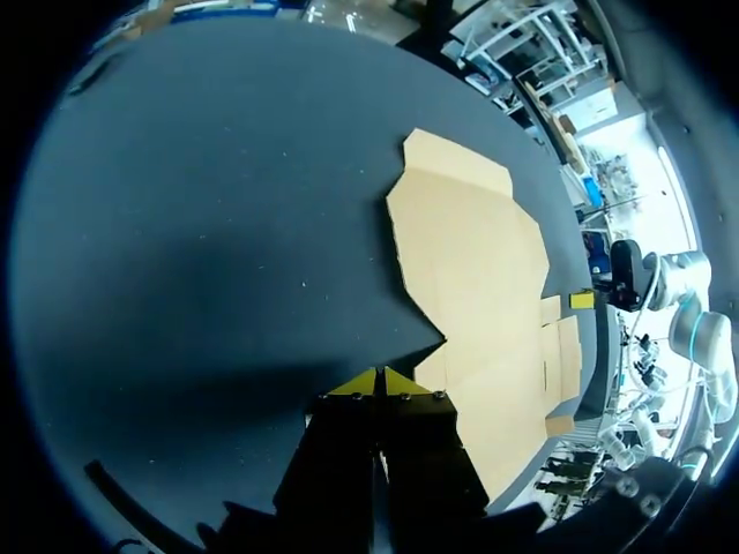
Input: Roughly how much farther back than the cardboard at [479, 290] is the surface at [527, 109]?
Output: around 776mm
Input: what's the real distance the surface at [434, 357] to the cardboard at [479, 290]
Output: around 81mm
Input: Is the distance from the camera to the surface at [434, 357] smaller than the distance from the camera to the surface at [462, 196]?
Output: yes
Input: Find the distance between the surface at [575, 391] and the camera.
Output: around 266mm
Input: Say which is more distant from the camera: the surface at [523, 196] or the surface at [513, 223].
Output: the surface at [523, 196]
